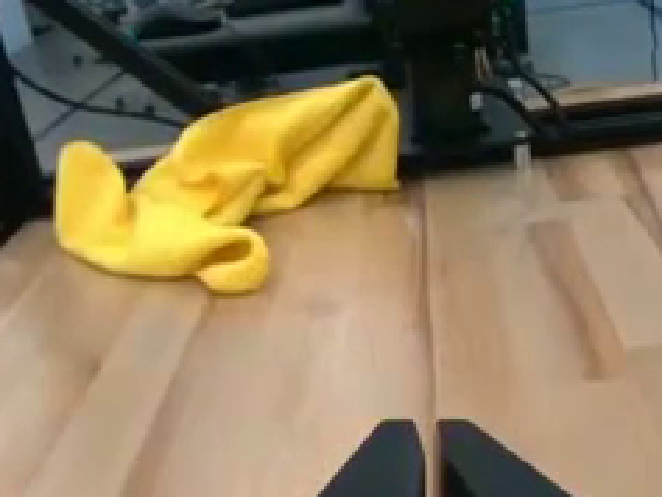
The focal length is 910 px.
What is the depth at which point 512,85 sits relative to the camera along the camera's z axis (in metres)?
0.748

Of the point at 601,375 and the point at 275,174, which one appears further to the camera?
the point at 275,174

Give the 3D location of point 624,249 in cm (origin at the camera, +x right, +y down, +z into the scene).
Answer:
(17.7, 0.1, 54.8)

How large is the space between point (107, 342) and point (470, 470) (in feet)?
1.544

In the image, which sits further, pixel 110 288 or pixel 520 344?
pixel 110 288

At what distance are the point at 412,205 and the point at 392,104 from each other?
76 mm

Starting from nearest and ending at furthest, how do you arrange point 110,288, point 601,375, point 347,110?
point 601,375 → point 110,288 → point 347,110

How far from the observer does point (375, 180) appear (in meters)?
0.700

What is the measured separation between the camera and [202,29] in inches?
45.43

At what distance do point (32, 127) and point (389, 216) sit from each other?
12.94 inches

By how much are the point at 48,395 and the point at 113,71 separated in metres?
0.398

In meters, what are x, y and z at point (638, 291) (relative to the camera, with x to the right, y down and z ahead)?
(0.169, 0.024, 0.496)

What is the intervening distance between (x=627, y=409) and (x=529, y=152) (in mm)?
356

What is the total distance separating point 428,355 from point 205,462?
12.8 centimetres

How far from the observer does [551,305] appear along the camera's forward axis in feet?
1.633

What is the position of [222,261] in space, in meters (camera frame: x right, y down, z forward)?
(-0.070, 0.009, 0.589)

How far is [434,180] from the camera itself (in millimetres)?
714

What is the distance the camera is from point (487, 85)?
0.729 metres

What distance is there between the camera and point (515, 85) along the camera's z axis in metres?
0.753

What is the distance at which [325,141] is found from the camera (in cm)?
69.4

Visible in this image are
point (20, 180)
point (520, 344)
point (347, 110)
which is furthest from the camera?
point (20, 180)

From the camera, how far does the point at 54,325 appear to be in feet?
1.880

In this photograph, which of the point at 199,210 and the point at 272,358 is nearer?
the point at 272,358
